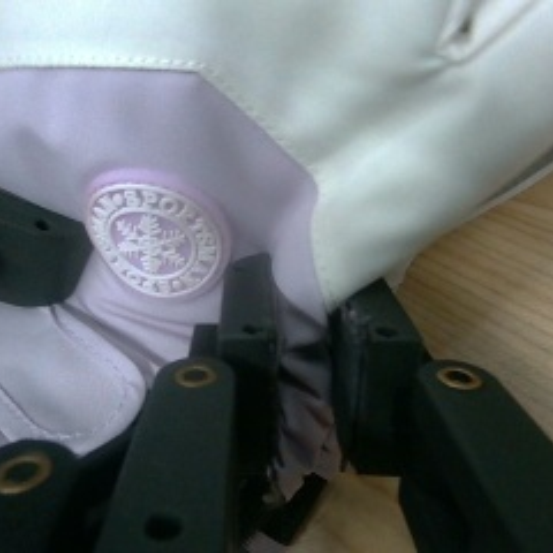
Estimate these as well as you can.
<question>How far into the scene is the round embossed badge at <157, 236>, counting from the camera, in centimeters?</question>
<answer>8.9 cm</answer>
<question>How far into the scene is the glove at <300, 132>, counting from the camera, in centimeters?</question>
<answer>7.9 cm</answer>
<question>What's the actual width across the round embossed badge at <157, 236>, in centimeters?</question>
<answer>2.5 cm</answer>
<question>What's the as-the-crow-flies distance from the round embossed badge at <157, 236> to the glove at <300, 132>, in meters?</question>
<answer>0.031 m</answer>
